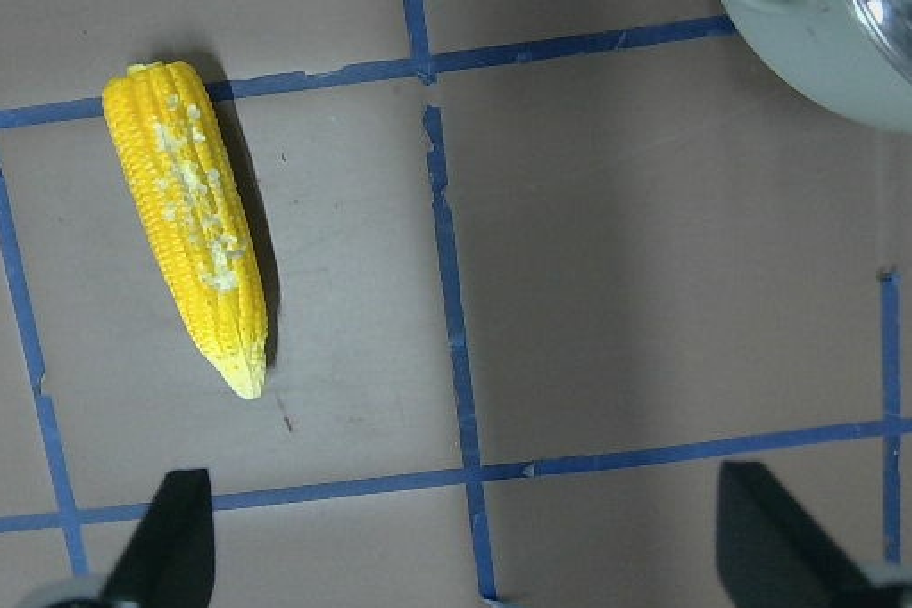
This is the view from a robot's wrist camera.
Q: Should the hand be moved left or right to match up with the corn seen at (x=157, y=109)?
A: left
Q: How far does the arm still need to advance before the fingertips are even with the corn seen at (x=157, y=109)? I need it in mm.
A: 243
